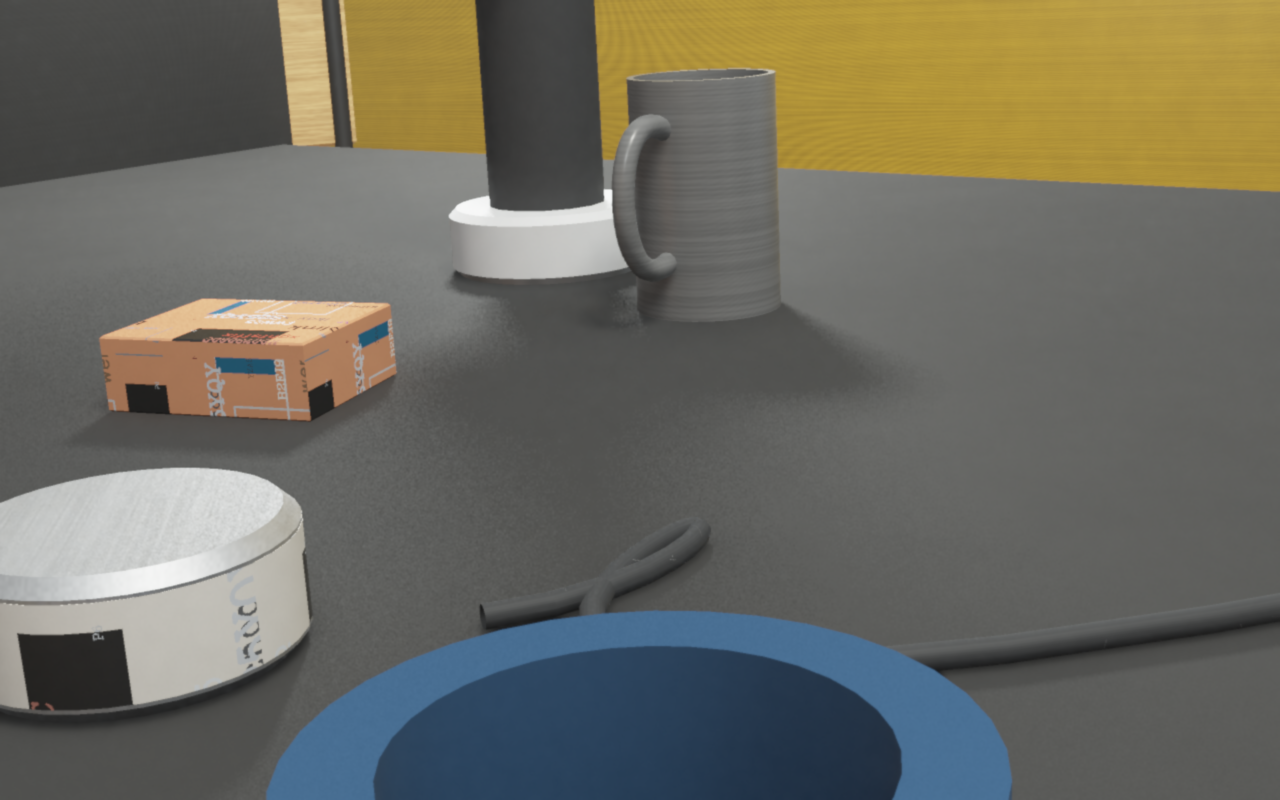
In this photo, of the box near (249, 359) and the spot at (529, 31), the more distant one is the spot at (529, 31).
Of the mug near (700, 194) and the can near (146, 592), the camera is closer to the can.
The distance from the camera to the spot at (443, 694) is 25 centimetres.
